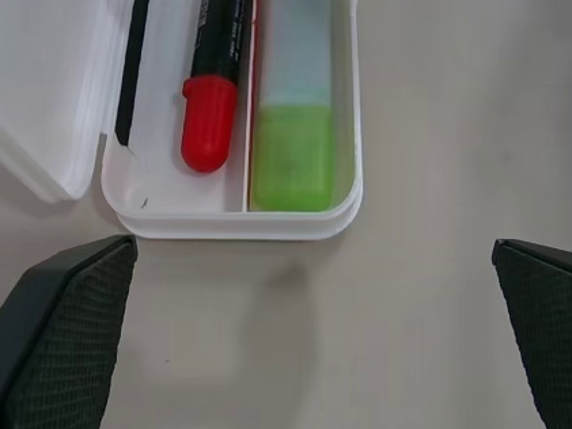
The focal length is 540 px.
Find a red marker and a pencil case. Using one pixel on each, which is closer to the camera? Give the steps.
Red marker: at (216, 27), depth: about 19.4 cm
Pencil case: at (242, 219), depth: about 17.0 cm
Depths: 17.0 < 19.4
Closer: pencil case
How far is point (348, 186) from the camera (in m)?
0.178
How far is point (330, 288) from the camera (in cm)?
17.6
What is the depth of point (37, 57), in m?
0.143
